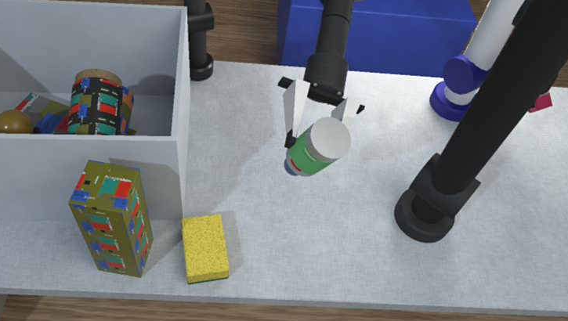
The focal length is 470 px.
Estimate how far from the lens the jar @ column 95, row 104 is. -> About 719 mm
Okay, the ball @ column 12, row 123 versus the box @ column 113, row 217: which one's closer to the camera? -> The box
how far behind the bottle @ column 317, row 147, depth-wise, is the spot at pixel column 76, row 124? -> About 178 mm
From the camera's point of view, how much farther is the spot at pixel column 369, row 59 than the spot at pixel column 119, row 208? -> About 1345 mm
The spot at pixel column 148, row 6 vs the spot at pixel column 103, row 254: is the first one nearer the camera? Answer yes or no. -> No
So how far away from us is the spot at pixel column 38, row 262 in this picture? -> About 737 mm
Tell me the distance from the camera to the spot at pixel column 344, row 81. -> About 616 mm
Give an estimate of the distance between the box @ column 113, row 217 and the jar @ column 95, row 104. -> About 216 mm
